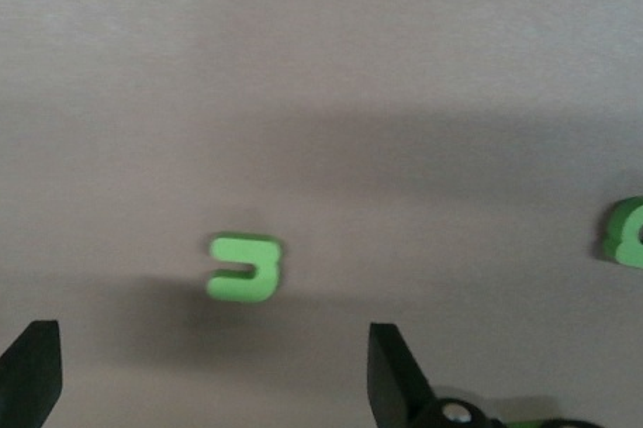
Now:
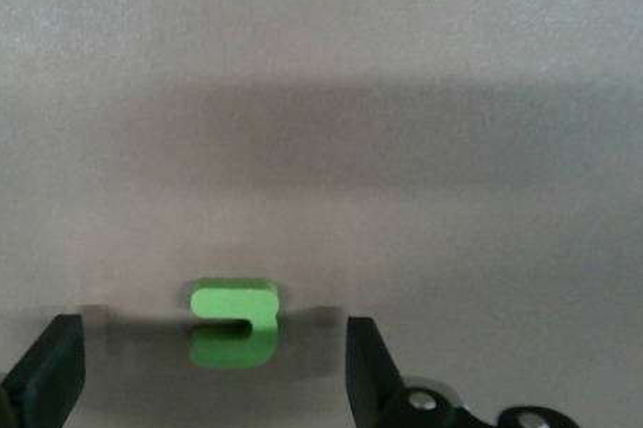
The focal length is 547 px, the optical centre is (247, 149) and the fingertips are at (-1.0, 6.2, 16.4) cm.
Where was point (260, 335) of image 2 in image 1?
[264, 277]
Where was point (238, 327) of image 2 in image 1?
[246, 270]
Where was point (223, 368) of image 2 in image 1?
[232, 301]
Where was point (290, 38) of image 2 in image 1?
[300, 49]
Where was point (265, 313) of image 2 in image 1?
[269, 260]
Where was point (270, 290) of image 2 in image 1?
[274, 243]
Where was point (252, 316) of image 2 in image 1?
[259, 262]
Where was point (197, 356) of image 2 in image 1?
[212, 290]
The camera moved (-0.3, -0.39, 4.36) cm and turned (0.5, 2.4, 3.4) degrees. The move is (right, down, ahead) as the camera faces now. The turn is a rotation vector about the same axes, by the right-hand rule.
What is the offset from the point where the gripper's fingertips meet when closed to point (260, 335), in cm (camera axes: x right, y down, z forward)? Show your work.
In image 1: (264, 277)
Lens distortion: small
Without the rotation = (264, 277) rotated by (-0.5, -2.4, -3.4) degrees = (249, 281)
Disparity in y = 281 - 335 = -54 px
Pixels from centre = 281 - 149 = 132 px
Depth = (focal length * move down - pixels from centre * move ahead) / disparity = (547 * (-0.39) - 132 * 4.36) / (-54) = (-213.33 - 575.52) / (-54) = -788.85 / (-54) = 14.6 cm
Right of the camera = (x - centre x) * depth / focal length = (260 - 247) * 14.6 / 547 = 0.3 cm
Down from the camera = (y - centre y) * depth / focal length = (335 - 149) * 14.6 / 547 = 5.0 cm
Offset = (right, down, depth) - fingertips = (0.3, 5.0, 14.6) - (-1.0, 6.2, 16.4) = (1.3, -1.2, -1.8) cm
Between the fingers? maybe
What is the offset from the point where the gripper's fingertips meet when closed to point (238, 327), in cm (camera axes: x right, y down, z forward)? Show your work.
In image 1: (246, 270)
Lens distortion: small
Without the rotation = (246, 270) rotated by (-0.5, -2.4, -3.4) degrees = (230, 276)
Disparity in y = 276 - 327 = -51 px
Pixels from centre = 276 - 149 = 127 px
Depth = (focal length * move down - pixels from centre * move ahead) / disparity = (547 * (-0.39) - 127 * 4.36) / (-51) = (-213.33 - 553.72) / (-51) = -767.05 / (-51) = 15.0 cm
Right of the camera = (x - centre x) * depth / focal length = (238 - 247) * 15.0 / 547 = -0.2 cm
Down from the camera = (y - centre y) * depth / focal length = (327 - 149) * 15.0 / 547 = 4.9 cm
Offset = (right, down, depth) - fingertips = (-0.2, 4.9, 15.0) - (-1.0, 6.2, 16.4) = (0.8, -1.3, -1.4) cm
Between the fingers? maybe
